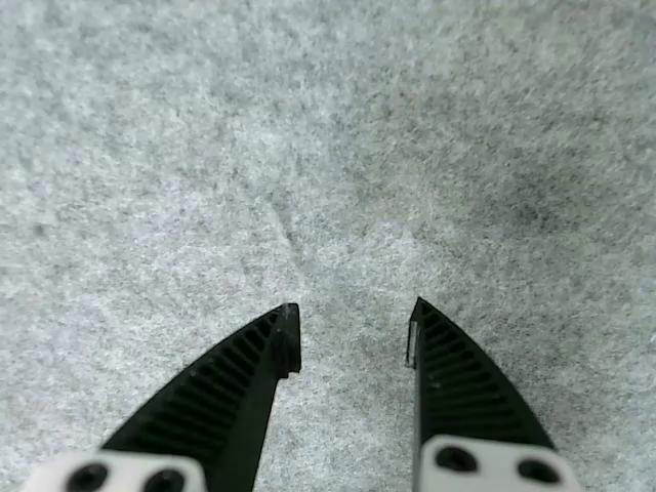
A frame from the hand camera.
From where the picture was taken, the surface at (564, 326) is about 16 centimetres away.
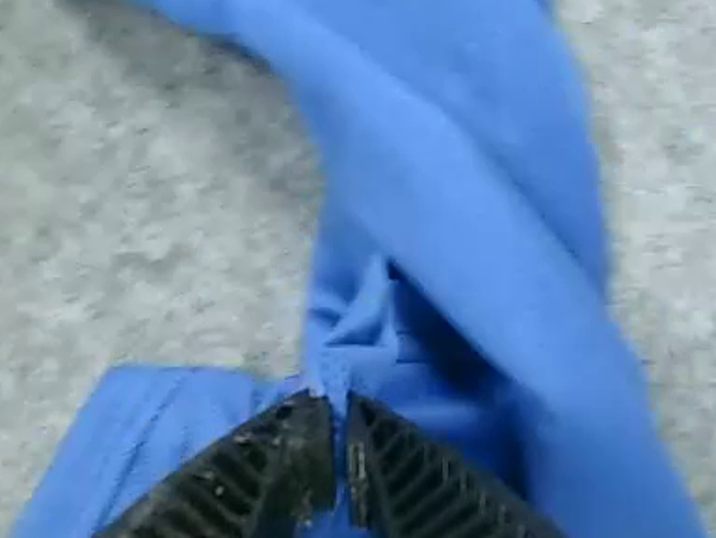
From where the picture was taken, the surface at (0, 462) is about 20 centimetres away.
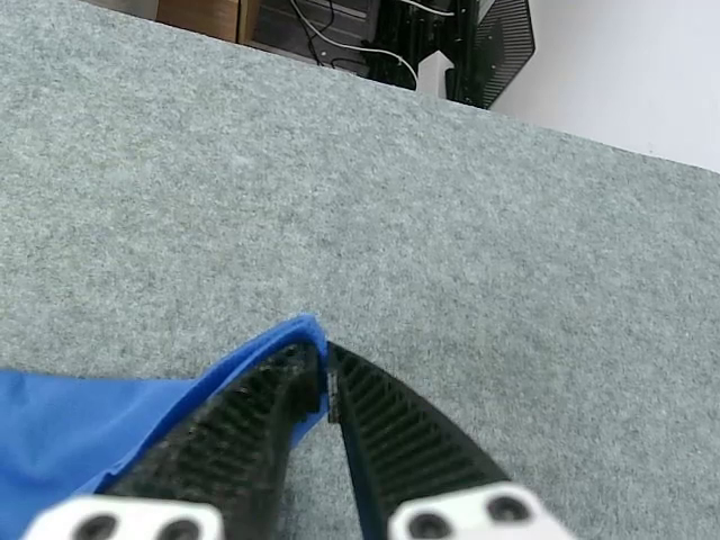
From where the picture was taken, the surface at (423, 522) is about 8 centimetres away.
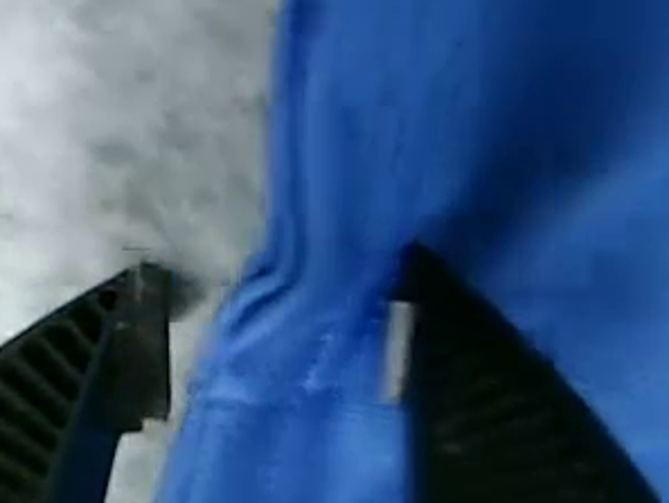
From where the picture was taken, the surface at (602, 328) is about 13 centimetres away.
